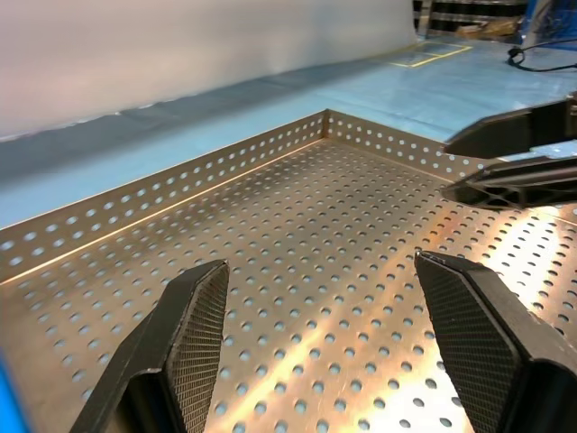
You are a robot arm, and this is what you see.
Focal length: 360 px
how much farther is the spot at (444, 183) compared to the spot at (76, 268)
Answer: 11.7cm
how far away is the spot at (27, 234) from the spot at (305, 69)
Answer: 73.8cm
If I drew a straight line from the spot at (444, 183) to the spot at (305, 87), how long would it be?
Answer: 43.4cm
